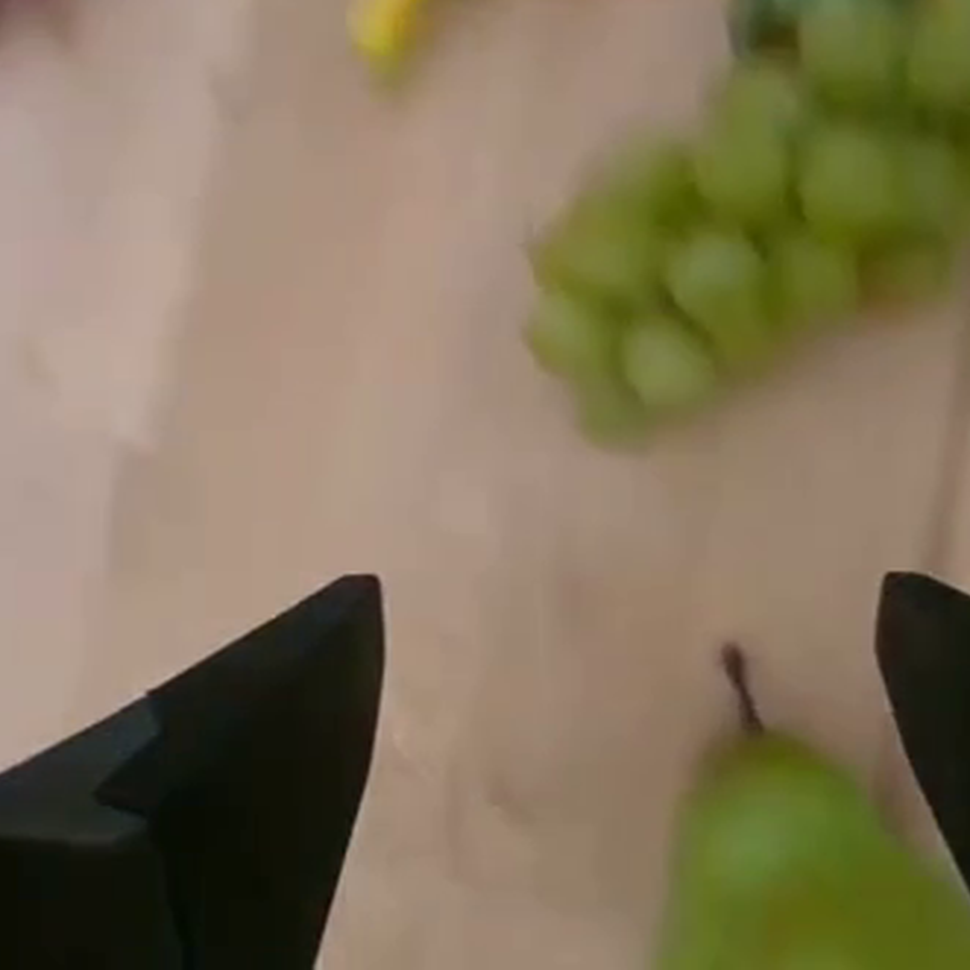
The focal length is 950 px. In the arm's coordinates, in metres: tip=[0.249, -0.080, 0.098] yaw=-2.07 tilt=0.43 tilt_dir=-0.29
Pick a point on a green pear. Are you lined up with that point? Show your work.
Green pear: pixel (804, 895)
Spot straight below the gripper: (632, 568)
Error right in the image ≈ 0.029 m
Error up in the image ≈ -0.056 m
Image right, in the arm's axes = (cos(yaw), sin(yaw)) = (cos(-2.07), sin(-2.07)) = (-0.479, -0.878)
Image up, in the arm's axes = (-sin(yaw), cos(yaw)) = (0.878, -0.479)
Move = error right × image right + error up × image up = 0.029 × (-0.479, -0.878) + (-0.056) × (0.878, -0.479) = (-0.063, 0.001) m
New position = tip + move = (0.249, -0.080) + (-0.063, 0.001) = (0.186, -0.079) m
Length of the move = √((-0.063)² + 0.001²) = 0.063 m
Lined up (within 0.02 m)? 0.063 ≥ 0.02, so no
